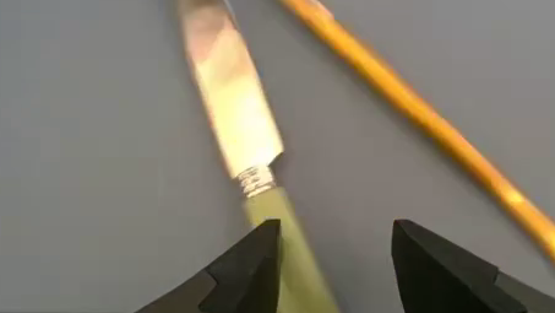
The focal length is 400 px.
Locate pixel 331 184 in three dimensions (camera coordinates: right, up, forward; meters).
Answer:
(0.018, -0.009, 0.130)

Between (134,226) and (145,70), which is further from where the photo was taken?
(145,70)

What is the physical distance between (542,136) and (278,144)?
0.311 ft

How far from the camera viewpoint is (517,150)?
0.135 metres

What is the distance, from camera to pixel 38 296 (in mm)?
118

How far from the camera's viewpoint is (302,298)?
113mm

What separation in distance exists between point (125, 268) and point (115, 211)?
0.018 m

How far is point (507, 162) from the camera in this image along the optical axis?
0.437 feet

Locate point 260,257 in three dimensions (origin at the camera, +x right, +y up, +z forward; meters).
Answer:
(-0.003, -0.020, 0.080)

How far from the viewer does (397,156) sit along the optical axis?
0.440 ft

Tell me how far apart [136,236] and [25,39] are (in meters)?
0.088

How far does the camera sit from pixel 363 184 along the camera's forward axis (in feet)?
0.428

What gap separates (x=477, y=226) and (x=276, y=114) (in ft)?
0.252

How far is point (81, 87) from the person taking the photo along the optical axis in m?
0.144

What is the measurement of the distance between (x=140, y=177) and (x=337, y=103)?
72 millimetres

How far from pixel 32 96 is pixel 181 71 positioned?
0.052 meters

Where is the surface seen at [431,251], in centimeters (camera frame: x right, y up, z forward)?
(3.3, -2.0, 8.2)

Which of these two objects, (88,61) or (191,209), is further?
(88,61)

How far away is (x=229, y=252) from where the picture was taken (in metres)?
0.083

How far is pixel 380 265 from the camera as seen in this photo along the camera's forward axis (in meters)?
0.120
